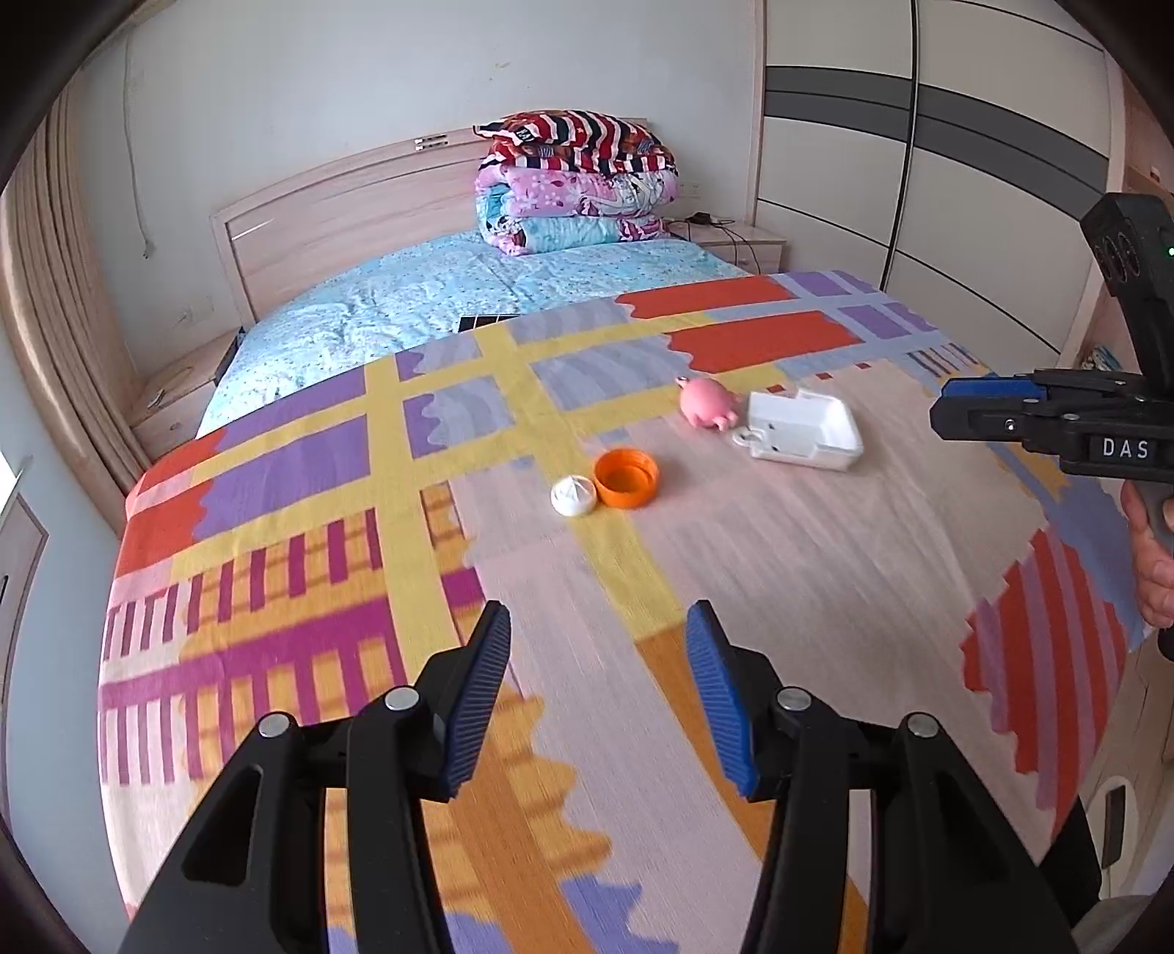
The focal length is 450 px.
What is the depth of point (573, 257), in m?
1.233
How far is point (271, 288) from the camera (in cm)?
126.1
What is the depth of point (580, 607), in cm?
17.9
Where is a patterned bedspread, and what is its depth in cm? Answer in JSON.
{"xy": [734, 558], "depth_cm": 19.3}
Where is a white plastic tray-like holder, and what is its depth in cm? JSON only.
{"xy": [804, 430], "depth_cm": 24.2}
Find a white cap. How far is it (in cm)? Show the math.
Location: (573, 497)
Opposite edges: (549, 496), (596, 496)
Apparent span = 596 - 549 = 47 px
Physical span ~ 2.2 cm
Depth = focal length * physical span / apparent span = 450 * 2.2 / 47 = 21.1 cm
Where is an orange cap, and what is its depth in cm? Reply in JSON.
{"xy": [626, 479], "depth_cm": 22.0}
